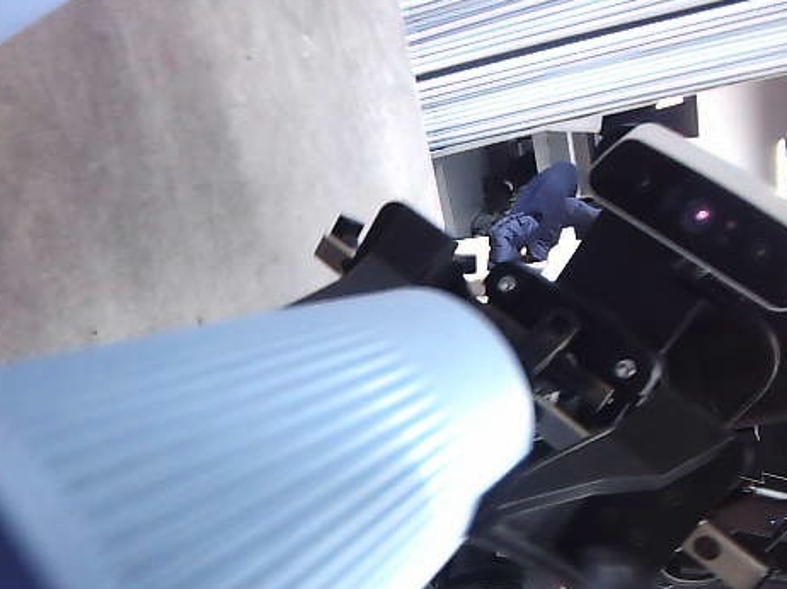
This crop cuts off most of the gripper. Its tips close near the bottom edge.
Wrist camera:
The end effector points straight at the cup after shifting 22 mm to the left and 20 mm up.
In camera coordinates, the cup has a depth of 100 mm.
